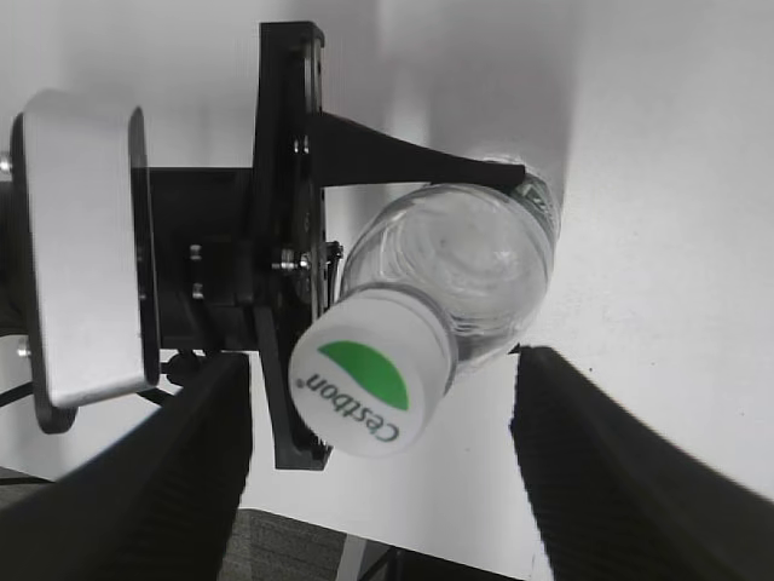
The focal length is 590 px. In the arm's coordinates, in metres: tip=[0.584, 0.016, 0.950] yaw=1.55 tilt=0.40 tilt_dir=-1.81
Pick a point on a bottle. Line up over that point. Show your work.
Bottle: at (448, 272)
Going straight down, the gripper lands at: (384, 393)
Offset right in the picture ≈ 0.000 m
Offset up in the picture ≈ 0.009 m
Picture right, in the arm's axes = (cos(yaw), sin(yaw)) = (cos(1.55), sin(1.55)) = (0.021, 1.000)
Picture up, in the arm's axes = (-sin(yaw), cos(yaw)) = (-1.000, 0.021)
Move = offset right × picture right + offset up × picture up = 0.000 × (0.021, 1.000) + 0.009 × (-1.000, 0.021) = (-0.009, 0.000) m
Goal = tip + move = (0.584, 0.016) + (-0.009, 0.000) = (0.575, 0.016) m
Distance to move = √((-0.009)² + 0.000²) = 0.009 m
Lined up before the move (within 0.02 m)? 0.009 < 0.02, so yes
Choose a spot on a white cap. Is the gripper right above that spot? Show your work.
White cap: at (371, 366)
Going straight down, the gripper lands at: (384, 393)
Offset right in the picture ≈ -0.001 m
Offset up in the picture ≈ 0.007 m
Picture right, in the arm's axes = (cos(yaw), sin(yaw)) = (cos(1.55), sin(1.55)) = (0.021, 1.000)
Picture up, in the arm's axes = (-sin(yaw), cos(yaw)) = (-1.000, 0.021)
Move = offset right × picture right + offset up × picture up = -0.001 × (0.021, 1.000) + 0.007 × (-1.000, 0.021) = (-0.007, -0.001) m
Goal = tip + move = (0.584, 0.016) + (-0.007, -0.001) = (0.577, 0.015) m
Distance to move = √((-0.007)² + (-0.001)²) = 0.007 m
Lined up (within 0.02 m)? 0.007 < 0.02, so yes
